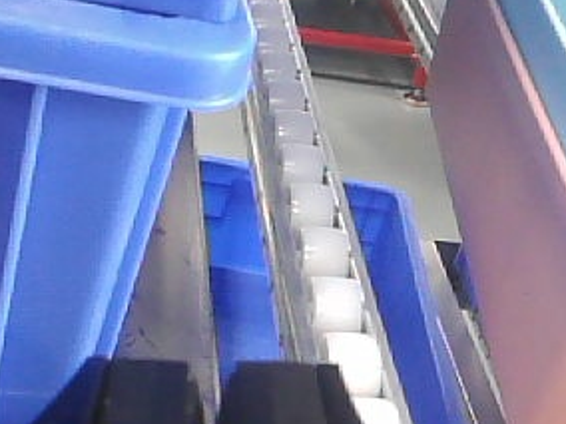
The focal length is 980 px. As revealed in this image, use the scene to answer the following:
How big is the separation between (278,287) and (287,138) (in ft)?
0.37

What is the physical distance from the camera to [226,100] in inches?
9.66

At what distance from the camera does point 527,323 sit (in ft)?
1.28

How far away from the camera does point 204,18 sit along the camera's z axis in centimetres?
24.5

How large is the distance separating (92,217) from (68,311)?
0.04 metres

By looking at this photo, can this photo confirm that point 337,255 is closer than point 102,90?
No

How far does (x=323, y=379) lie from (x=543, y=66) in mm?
323

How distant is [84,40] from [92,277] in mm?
78

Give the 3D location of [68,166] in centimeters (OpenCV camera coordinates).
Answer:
(-5.6, -1.2, 25.3)

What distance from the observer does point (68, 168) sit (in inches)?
9.97

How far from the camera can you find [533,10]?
43.0 cm

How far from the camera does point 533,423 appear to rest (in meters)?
0.37

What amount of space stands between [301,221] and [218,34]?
0.865 ft

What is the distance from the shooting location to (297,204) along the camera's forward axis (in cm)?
51.1

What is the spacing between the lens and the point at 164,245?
423 mm

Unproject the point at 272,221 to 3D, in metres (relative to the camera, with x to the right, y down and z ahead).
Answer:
(-0.006, 0.005, 0.518)

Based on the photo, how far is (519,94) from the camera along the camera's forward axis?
16.76 inches

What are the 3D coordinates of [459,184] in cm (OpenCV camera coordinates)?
(9.1, -1.4, 52.3)

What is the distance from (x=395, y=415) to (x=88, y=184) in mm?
202

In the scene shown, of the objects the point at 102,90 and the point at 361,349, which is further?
the point at 361,349
